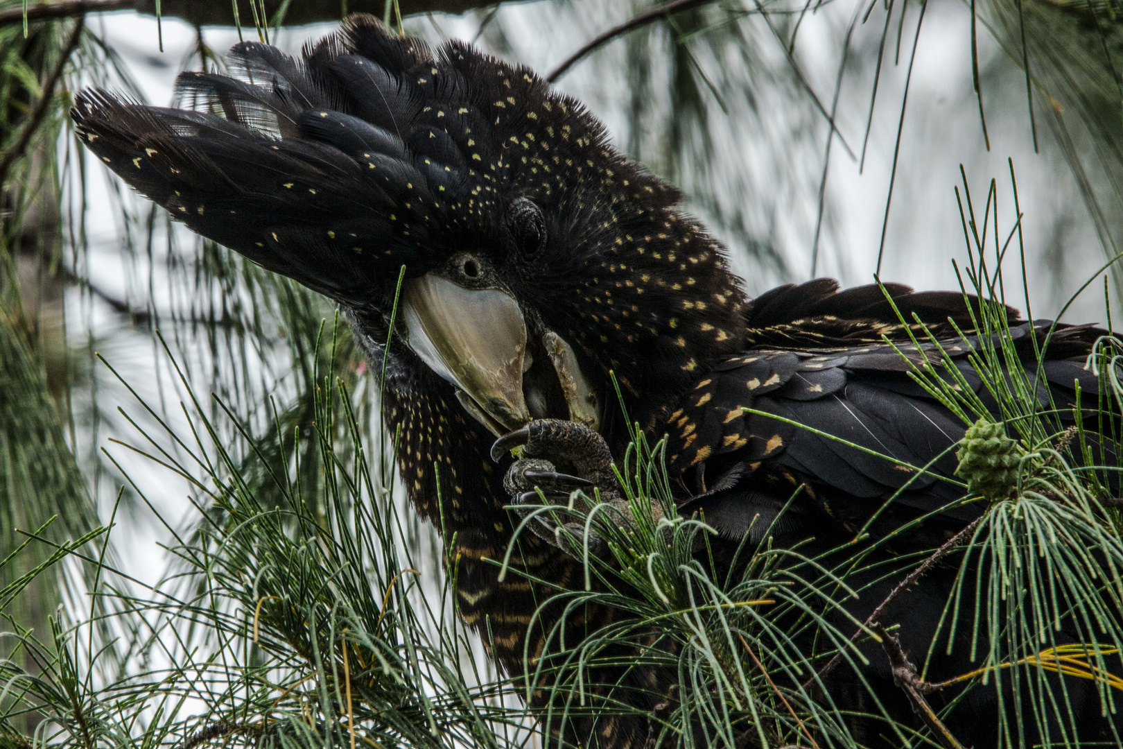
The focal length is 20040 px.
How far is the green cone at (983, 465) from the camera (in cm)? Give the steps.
Edges: (988, 422), (989, 500)
True span ≈ 2.0 cm
Apparent span = √((989 − 988)² + (500 − 422)²) = 78 px
Distance from the camera = focal length × true span / apparent span = 20040 × 2.0 / 78 = 513.8 cm
